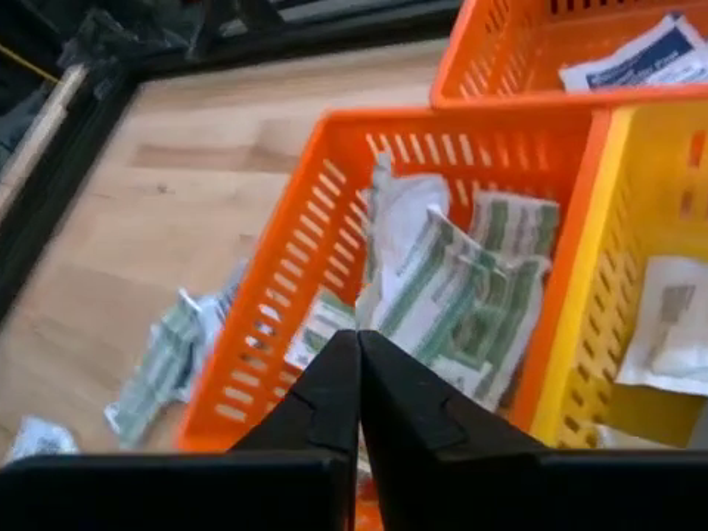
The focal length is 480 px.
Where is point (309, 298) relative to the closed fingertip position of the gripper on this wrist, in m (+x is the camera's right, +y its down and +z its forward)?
(-0.022, -0.004, 0.099)

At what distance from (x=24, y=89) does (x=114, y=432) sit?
10.517ft

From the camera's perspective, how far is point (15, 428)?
0.30 metres

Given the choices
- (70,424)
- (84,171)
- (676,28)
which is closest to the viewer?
(676,28)

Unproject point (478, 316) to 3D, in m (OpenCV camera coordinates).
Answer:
(0.043, 0.018, 0.172)

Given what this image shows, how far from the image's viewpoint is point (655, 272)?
17.0 cm

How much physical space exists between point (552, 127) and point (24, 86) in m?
3.35

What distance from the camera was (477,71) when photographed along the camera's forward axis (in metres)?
0.20

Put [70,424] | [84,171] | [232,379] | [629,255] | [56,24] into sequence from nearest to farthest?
[629,255], [232,379], [70,424], [84,171], [56,24]

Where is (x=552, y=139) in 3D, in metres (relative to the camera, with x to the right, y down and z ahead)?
(0.066, -0.042, 0.165)

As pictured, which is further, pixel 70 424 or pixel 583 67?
pixel 70 424

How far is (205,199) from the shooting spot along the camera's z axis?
315 millimetres

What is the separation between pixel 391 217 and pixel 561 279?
0.268 feet

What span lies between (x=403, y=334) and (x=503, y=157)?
75 millimetres

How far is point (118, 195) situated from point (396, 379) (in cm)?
36.3

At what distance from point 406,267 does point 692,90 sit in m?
0.10

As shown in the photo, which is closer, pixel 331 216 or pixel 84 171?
pixel 331 216

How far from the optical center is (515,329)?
0.540 ft

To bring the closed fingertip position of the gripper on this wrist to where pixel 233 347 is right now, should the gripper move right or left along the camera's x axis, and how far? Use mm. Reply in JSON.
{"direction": "left", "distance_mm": 49}

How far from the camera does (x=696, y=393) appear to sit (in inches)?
5.54

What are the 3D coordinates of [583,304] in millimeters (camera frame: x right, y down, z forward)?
(60, 10, 129)

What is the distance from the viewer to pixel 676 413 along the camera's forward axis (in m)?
0.15

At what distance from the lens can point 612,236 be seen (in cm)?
14.5

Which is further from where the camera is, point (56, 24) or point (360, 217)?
point (56, 24)

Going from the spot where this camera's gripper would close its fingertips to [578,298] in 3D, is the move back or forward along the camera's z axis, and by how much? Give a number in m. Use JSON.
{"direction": "forward", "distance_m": 0.021}

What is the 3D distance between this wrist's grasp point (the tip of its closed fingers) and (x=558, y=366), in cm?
5.2

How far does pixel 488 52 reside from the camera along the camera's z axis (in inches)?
8.15
